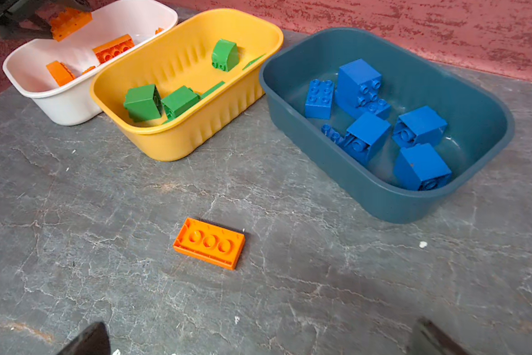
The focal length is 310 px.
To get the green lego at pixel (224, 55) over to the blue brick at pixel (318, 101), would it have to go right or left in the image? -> right
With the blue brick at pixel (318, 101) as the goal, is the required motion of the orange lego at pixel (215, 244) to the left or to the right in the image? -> right
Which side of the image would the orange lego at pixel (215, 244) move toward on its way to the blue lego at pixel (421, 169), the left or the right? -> right
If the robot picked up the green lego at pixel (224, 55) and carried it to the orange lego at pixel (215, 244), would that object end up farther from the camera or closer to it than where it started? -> closer
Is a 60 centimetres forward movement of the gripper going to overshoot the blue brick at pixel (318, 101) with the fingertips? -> yes
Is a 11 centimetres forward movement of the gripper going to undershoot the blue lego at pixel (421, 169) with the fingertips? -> yes
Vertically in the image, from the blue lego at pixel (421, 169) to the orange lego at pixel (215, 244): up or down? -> down
